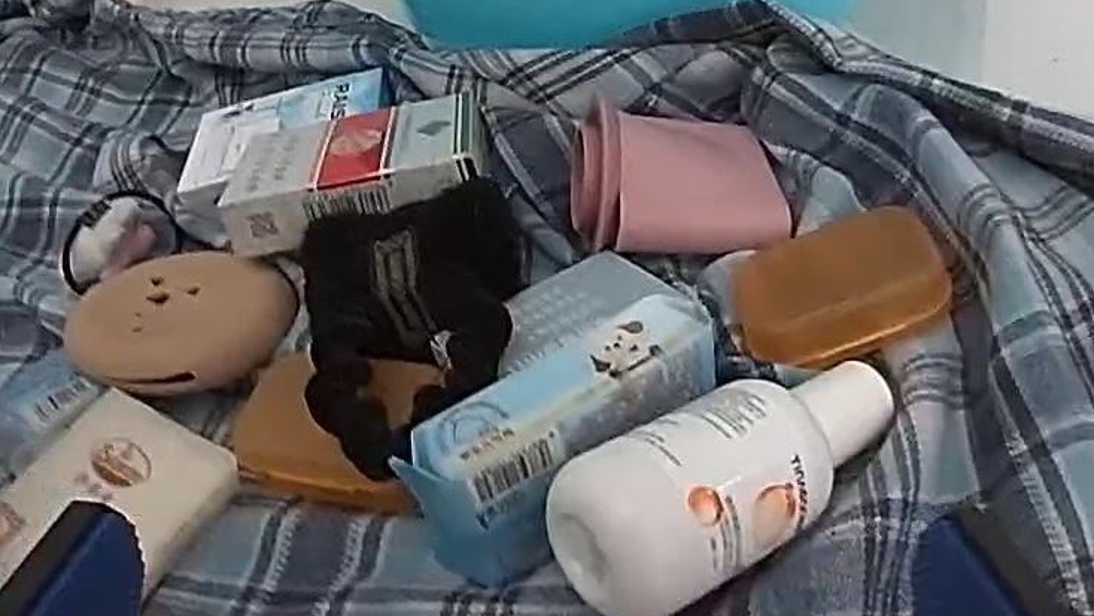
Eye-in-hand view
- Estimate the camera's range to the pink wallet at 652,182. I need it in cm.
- 27.9 cm
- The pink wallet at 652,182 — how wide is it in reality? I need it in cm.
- 6.8 cm
